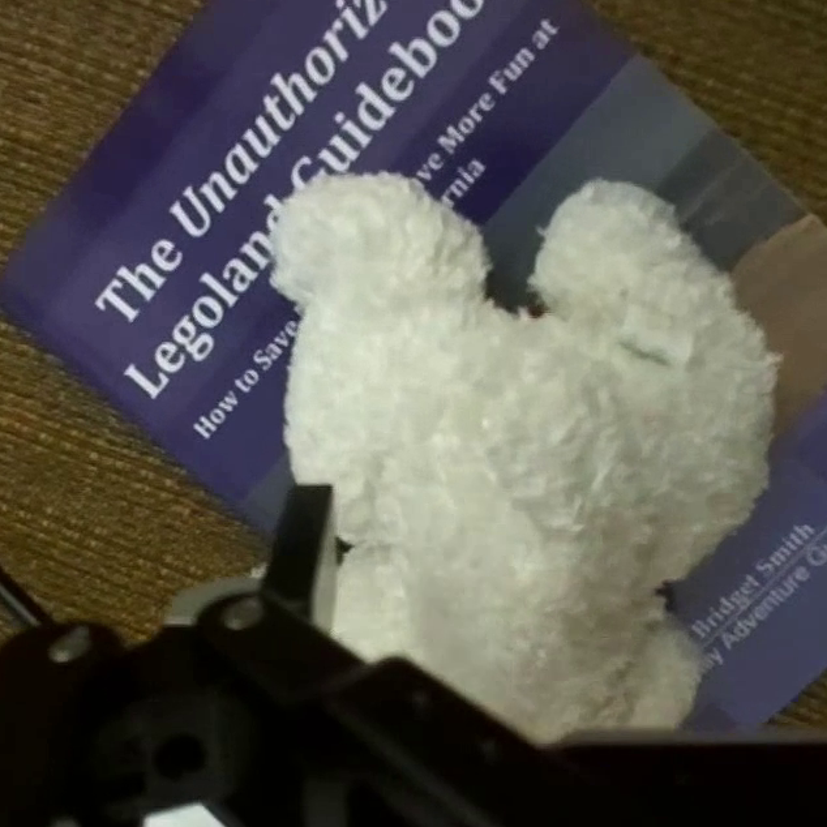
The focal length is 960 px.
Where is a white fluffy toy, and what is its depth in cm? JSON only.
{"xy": [519, 446], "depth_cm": 18.3}
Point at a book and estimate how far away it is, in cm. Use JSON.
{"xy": [571, 133], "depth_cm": 23.5}
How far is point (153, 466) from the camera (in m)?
0.265
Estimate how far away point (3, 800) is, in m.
0.085
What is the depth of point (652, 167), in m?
0.235
